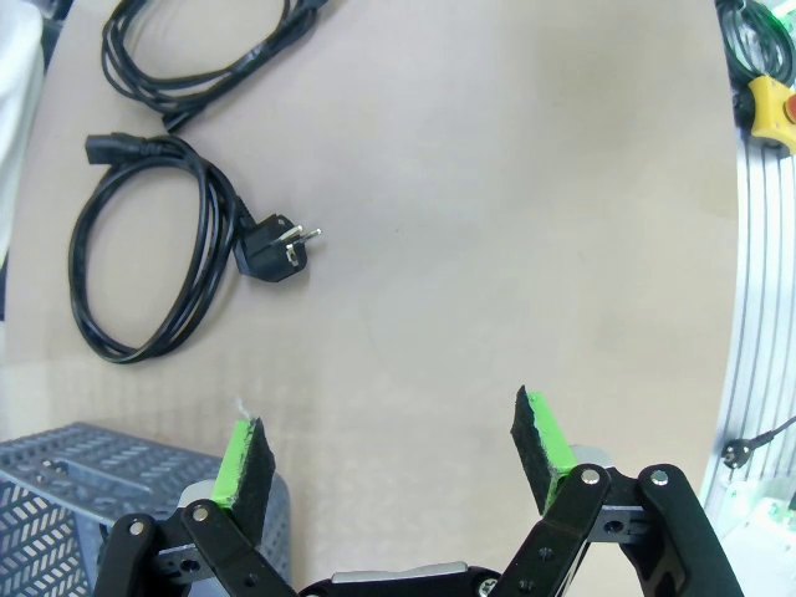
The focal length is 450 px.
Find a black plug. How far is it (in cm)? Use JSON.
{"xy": [269, 249], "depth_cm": 25.3}
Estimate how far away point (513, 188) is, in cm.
27.5
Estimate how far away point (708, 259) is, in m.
0.270
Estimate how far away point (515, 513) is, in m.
0.280
